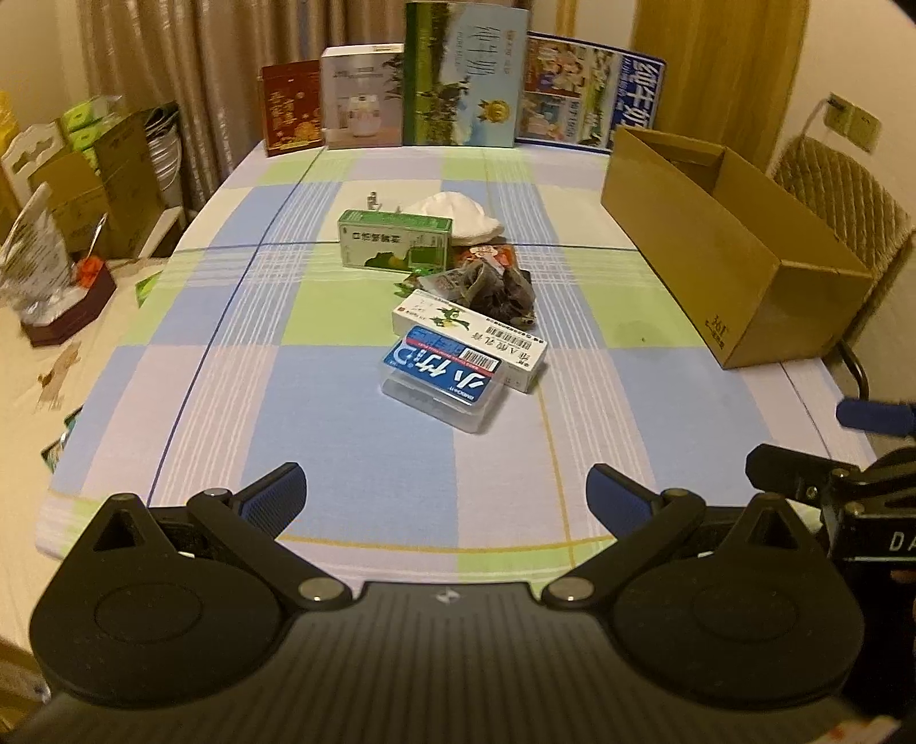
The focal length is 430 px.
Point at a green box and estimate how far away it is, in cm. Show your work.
Position in the image: (389, 241)
Endpoints: (390, 270), (396, 213)
Size in the image = √((396 - 390)² + (270 - 213)²) = 57 px
Real size ≈ 5.9 cm
Depth = focal length × real size / size in the image = 430 × 5.9 / 57 = 44.5 cm
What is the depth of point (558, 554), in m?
0.243
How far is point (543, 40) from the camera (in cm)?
57.6
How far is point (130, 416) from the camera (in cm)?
29.1
